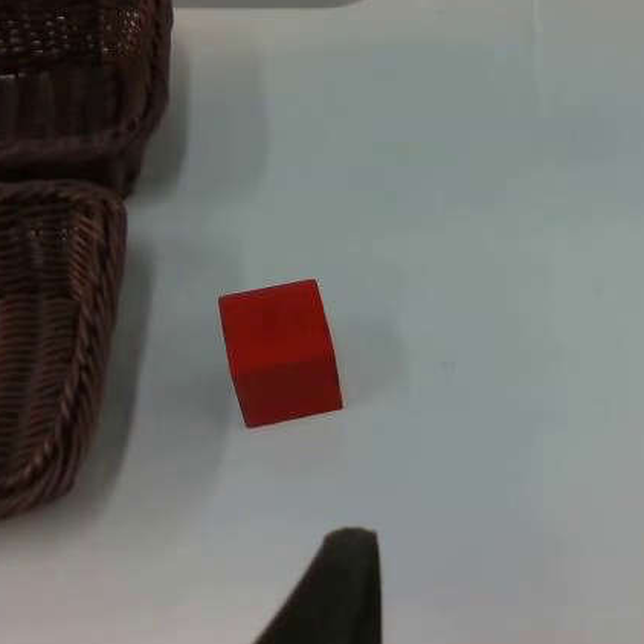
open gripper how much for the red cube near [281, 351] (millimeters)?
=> about 48 mm
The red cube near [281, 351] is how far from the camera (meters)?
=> about 0.433 m
